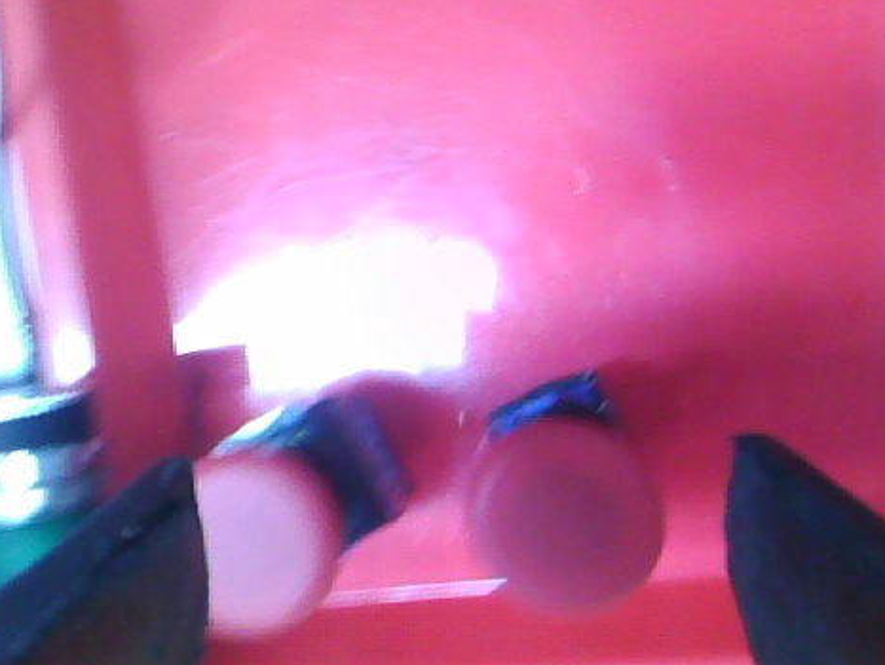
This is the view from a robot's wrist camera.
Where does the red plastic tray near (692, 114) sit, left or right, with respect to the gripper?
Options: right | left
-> right
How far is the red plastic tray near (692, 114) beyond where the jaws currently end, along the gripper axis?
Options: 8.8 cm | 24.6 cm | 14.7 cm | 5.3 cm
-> 14.7 cm
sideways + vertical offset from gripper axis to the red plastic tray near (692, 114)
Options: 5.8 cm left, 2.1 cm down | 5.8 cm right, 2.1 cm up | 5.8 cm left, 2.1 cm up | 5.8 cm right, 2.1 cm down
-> 5.8 cm right, 2.1 cm up
